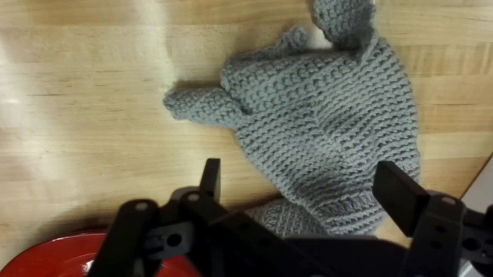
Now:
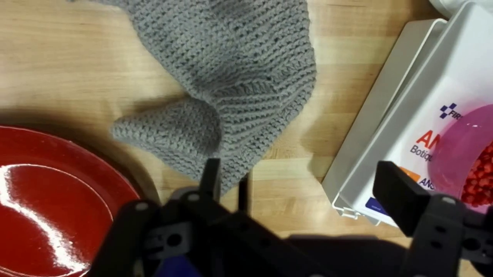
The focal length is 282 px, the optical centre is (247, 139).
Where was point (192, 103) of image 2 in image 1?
[289, 207]
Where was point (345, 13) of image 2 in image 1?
[452, 112]
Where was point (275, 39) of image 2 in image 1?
[379, 144]
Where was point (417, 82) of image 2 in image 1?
out of view
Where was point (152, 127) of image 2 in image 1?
hidden
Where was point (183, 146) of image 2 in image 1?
hidden
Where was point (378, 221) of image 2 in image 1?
out of view
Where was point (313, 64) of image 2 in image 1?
[418, 167]
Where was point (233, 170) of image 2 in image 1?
hidden
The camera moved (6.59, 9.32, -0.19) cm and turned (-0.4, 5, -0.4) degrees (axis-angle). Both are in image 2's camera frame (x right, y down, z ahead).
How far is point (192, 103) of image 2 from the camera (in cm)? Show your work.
In image 1: (289, 207)
Lens distortion: small
Corrected for the turn = (289, 207) rotated by (0.4, -5, 0.4) degrees = (264, 205)
Disparity in y = 205 − 103 = 102 px
Pixels from centre = 205 − 139 = 66 px
Depth = (focal length × move down − pixels from centre × move ahead) ÷ disparity = (282 × 9.32 − 66 × (-0.19)) ÷ 102 = (2628.24 − (-12.54)) ÷ 102 = 2640.78 ÷ 102 = 25.9 cm
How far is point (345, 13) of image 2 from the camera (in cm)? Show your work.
In image 1: (452, 112)
Lens distortion: small
Corrected for the turn = (452, 112) rotated by (0.4, -5, 0.4) degrees = (417, 113)
Disparity in y = 113 − 13 = 100 px
Pixels from centre = 113 − 139 = -26 px
Depth = (focal length × move down − pixels from centre × move ahead) ÷ disparity = (282 × 9.32 − (-26) × (-0.19)) ÷ 100 = (2628.24 − 4.94) ÷ 100 = 2623.3 ÷ 100 = 26.2 cm
